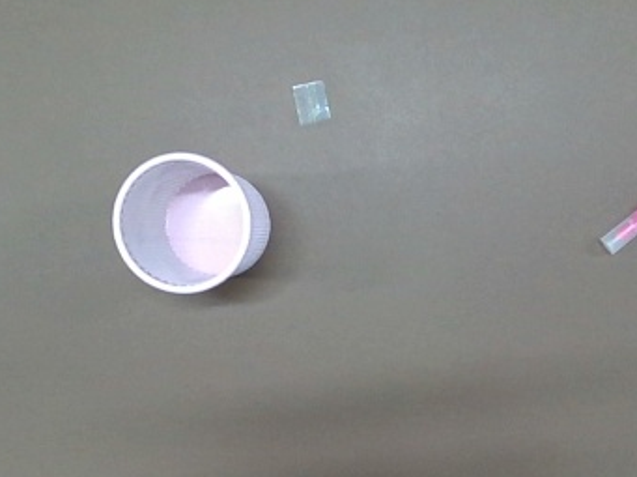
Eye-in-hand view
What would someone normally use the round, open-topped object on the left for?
Holding drinks
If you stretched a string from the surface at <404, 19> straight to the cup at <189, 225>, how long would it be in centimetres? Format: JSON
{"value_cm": 22.5}
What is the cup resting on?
A plain grey surface
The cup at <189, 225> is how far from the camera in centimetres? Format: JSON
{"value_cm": 57.0}
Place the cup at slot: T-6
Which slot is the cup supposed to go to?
The cup is supposed to go to slot T-6.
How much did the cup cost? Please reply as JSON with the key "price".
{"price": "can't tell from the photo"}
